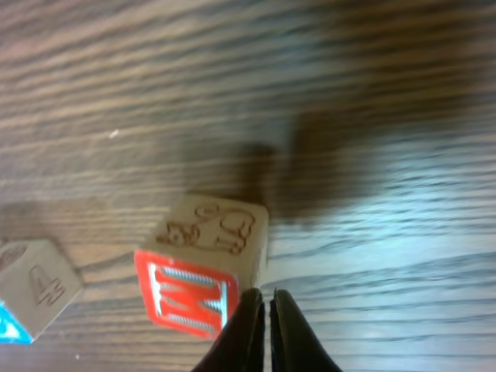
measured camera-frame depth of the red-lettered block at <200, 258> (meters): 0.09
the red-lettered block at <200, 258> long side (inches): 2
